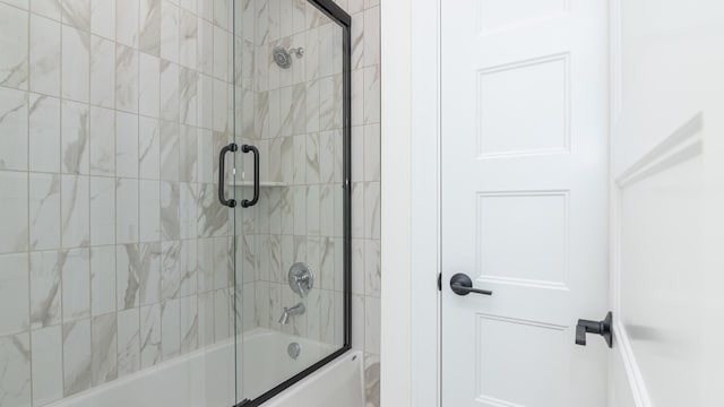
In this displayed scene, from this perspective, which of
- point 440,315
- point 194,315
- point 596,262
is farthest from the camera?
point 194,315

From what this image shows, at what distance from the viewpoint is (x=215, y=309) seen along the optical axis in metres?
1.56

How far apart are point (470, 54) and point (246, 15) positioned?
0.91 m

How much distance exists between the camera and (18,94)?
1.04 metres

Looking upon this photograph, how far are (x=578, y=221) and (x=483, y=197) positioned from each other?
0.27m

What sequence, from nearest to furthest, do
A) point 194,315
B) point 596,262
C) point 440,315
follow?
point 596,262 < point 440,315 < point 194,315

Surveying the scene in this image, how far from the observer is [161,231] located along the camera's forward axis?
1.42m

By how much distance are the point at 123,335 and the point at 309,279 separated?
29.3 inches

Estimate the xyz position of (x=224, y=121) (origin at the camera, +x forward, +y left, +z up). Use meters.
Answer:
(1.54, 0.61, 0.36)

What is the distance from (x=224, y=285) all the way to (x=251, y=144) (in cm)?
65

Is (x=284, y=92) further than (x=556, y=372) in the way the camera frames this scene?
Yes

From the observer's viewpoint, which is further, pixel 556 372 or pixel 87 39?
pixel 87 39

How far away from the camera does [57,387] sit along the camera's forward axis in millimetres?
1133

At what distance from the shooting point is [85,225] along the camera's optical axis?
1209 mm

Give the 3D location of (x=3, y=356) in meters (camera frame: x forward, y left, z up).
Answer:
(1.02, 1.06, -0.45)

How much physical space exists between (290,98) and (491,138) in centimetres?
92

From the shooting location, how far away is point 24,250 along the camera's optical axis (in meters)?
1.06

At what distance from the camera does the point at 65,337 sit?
3.82 feet

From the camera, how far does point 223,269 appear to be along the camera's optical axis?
1.57m

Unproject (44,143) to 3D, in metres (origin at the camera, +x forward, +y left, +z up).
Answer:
(1.10, 1.01, 0.19)

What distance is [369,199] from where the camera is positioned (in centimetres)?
164

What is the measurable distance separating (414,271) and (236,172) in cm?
88
